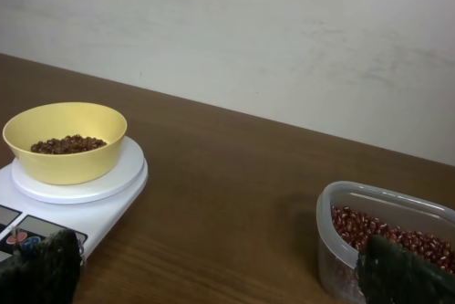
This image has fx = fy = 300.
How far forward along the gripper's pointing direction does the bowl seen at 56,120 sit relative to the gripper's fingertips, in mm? 264 mm.
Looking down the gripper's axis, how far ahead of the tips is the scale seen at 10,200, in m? About 0.170 m along the axis.
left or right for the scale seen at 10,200 I'd say left.
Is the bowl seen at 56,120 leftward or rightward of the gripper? Left, judging by the image.
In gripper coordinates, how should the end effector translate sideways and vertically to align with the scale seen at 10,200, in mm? It's 216 mm to the left and 107 mm down.
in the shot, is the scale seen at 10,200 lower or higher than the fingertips In the shot, the scale seen at 10,200 appears higher than the fingertips.
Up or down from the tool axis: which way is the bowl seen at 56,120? To aim directly at the bowl seen at 56,120, the end effector must shift, in its own frame, down.
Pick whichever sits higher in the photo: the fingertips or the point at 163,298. In the photo, the fingertips appear higher than the point at 163,298.
